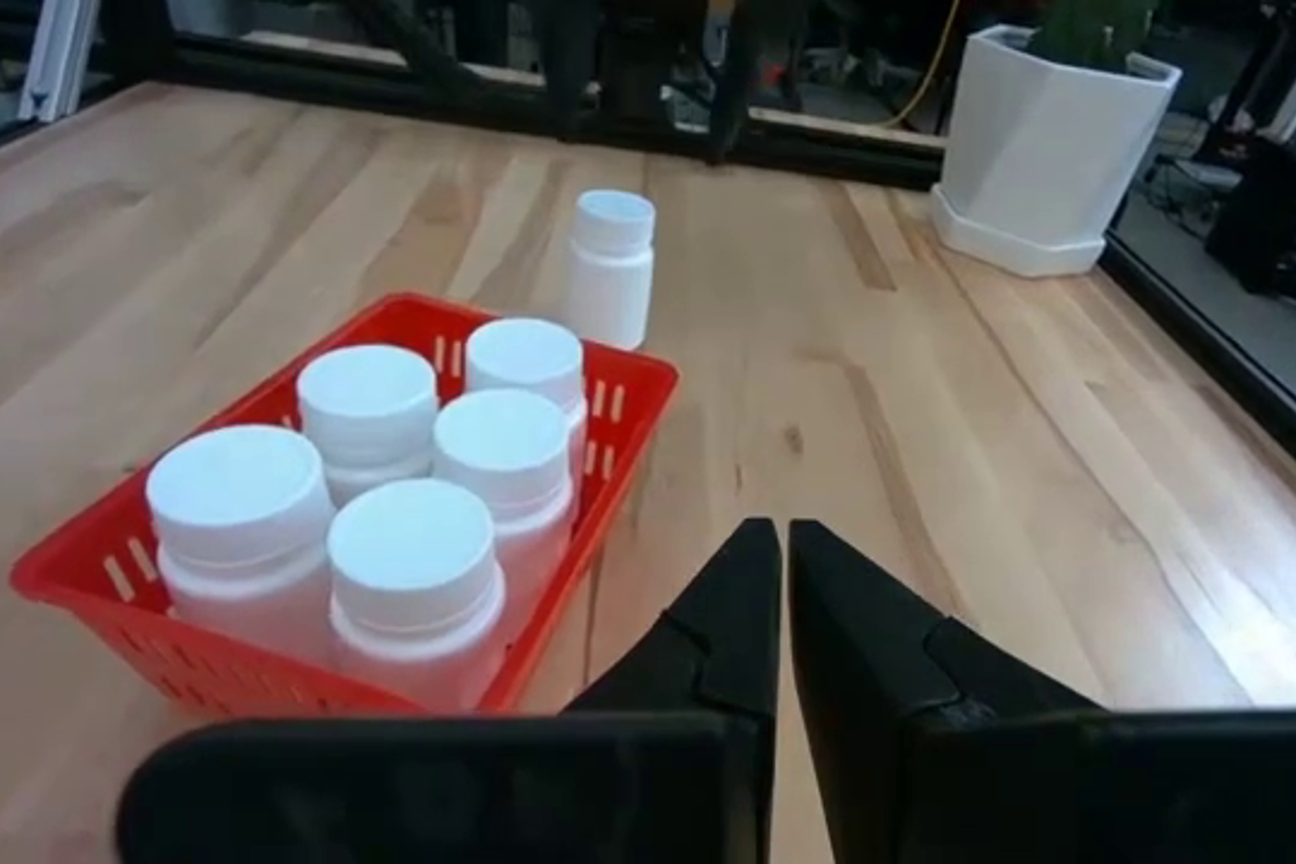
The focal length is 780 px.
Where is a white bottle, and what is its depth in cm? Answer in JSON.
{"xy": [418, 601], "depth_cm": 16.6}
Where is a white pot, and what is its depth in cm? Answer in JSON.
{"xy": [1052, 128], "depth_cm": 49.3}
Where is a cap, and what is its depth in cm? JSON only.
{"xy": [411, 536], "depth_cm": 17.7}
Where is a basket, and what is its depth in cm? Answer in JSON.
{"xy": [87, 572], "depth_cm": 17.9}
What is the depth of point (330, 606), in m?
0.188
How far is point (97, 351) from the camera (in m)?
0.321
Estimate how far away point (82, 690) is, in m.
0.207
